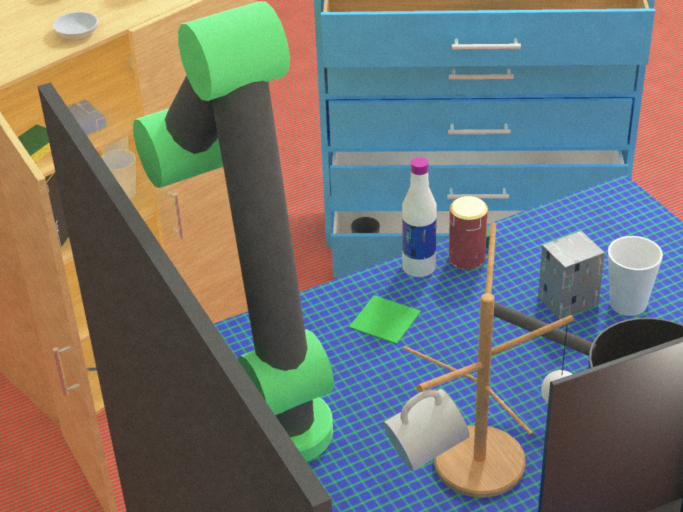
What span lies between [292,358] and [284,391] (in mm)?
50

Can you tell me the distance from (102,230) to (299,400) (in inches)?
16.07

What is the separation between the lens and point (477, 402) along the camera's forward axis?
76.38 inches

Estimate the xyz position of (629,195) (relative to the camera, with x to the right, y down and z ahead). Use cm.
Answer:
(55.3, -11.5, 254.0)

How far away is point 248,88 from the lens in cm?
172.0

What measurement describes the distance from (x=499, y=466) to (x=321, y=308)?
1.547 ft

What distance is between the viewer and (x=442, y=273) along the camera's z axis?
2.381 m

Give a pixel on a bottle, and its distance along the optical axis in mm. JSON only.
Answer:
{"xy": [419, 222], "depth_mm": 2298}

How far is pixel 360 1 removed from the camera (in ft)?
10.351

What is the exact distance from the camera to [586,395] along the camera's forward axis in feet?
5.281

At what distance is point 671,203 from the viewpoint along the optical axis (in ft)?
12.184

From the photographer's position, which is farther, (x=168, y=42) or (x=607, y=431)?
(x=168, y=42)

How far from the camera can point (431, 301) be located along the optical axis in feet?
7.621

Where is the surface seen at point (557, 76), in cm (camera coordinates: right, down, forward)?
(52.5, -43.7, 322.5)

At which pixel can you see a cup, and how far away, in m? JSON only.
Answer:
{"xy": [632, 273], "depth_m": 2.203}

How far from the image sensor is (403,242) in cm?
235.5

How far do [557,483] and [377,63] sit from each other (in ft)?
5.162

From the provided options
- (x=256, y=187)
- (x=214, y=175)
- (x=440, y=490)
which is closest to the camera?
(x=256, y=187)

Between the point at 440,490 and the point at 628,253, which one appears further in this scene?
the point at 628,253
